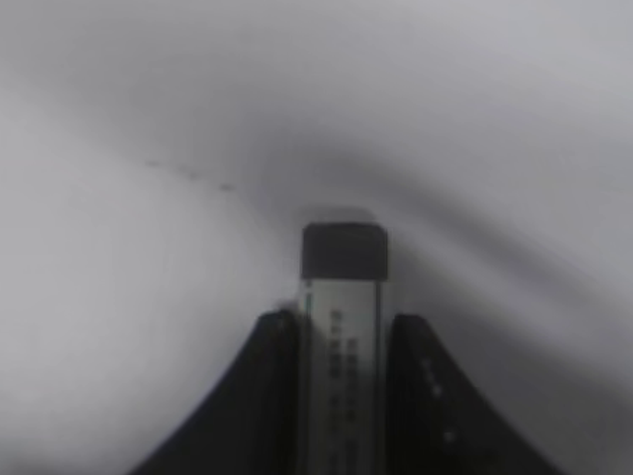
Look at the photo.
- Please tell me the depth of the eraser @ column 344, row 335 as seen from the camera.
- 0.113 meters or so.
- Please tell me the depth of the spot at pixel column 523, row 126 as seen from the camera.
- 0.130 meters or so.
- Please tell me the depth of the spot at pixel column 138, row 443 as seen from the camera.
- 0.122 meters or so.
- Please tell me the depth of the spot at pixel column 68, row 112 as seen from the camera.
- 0.124 meters or so.
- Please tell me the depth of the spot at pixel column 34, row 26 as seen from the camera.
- 0.125 meters or so.
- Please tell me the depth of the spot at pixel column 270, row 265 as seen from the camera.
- 0.126 meters or so.
